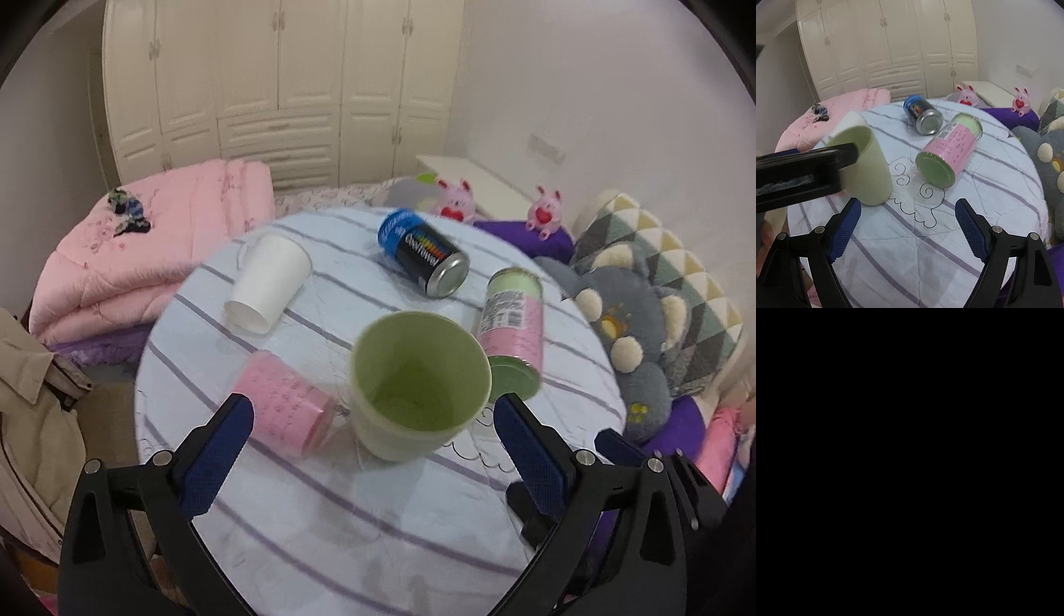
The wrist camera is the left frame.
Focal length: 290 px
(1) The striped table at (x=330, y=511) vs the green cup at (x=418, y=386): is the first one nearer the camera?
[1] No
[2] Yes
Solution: 2
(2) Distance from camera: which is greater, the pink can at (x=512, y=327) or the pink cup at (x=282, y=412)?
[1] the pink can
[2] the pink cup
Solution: 1
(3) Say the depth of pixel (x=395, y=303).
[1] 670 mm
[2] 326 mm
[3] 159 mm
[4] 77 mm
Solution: 2
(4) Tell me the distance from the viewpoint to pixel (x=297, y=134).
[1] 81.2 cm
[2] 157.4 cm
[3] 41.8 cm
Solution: 2
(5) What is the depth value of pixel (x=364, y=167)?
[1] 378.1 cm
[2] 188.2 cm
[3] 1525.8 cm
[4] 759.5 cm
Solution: 2
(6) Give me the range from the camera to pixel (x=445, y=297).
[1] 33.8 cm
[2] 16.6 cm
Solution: 1
